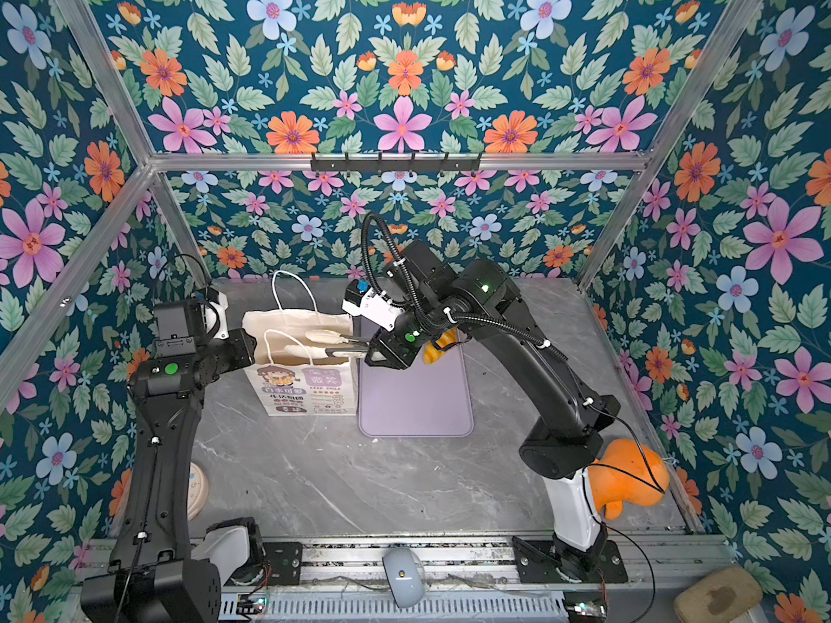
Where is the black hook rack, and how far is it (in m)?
(318, 164), 0.932 m
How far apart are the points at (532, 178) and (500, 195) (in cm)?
8.5
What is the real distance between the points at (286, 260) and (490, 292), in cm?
86.2
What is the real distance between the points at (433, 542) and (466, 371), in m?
0.403
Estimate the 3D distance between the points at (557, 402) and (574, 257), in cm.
88.4
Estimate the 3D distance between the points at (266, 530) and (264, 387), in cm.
29.0
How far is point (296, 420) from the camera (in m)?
0.949
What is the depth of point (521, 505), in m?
0.828
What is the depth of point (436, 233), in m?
1.135
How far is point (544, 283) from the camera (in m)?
1.241
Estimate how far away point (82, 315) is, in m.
0.782
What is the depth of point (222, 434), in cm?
93.1
